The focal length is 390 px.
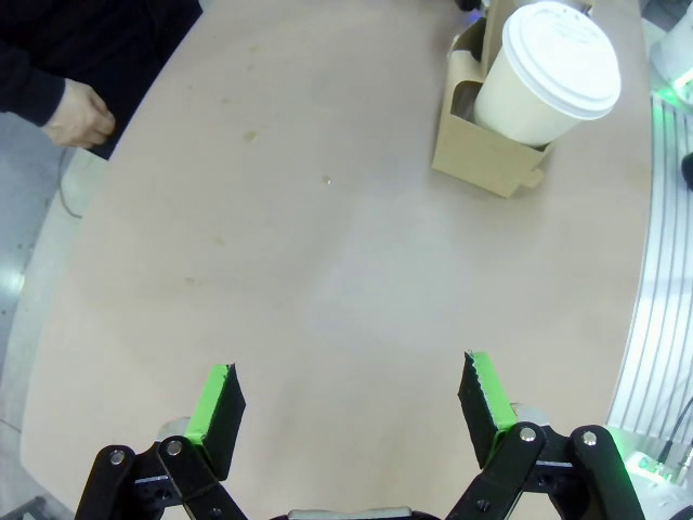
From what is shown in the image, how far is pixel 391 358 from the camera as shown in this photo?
338mm

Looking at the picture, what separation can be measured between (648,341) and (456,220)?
39.2 cm

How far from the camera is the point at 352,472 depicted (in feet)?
1.049

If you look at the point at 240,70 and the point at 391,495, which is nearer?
the point at 391,495

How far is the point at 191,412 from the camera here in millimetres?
338

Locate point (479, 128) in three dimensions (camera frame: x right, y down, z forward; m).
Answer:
(0.101, -0.105, 0.276)

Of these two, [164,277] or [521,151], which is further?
[164,277]

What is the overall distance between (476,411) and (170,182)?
378 millimetres

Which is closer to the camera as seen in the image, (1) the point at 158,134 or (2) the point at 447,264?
(2) the point at 447,264

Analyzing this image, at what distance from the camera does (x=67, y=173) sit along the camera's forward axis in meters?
1.415

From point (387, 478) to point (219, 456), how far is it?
0.262 meters

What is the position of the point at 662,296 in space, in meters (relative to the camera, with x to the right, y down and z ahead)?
(0.489, 0.047, 0.467)

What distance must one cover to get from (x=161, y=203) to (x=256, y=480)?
0.294m

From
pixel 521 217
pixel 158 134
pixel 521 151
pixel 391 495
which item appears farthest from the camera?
pixel 158 134

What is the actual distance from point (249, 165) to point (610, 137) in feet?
1.339

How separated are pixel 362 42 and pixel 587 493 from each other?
0.460 m

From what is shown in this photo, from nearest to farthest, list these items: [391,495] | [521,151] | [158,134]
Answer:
[521,151] < [391,495] < [158,134]

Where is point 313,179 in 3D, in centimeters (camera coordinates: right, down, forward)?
(-3.2, -8.4, 37.5)

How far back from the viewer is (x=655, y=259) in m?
0.478

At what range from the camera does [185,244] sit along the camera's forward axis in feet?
1.215

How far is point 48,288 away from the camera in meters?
1.308

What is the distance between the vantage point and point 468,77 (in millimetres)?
277

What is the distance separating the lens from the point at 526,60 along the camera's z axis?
201mm
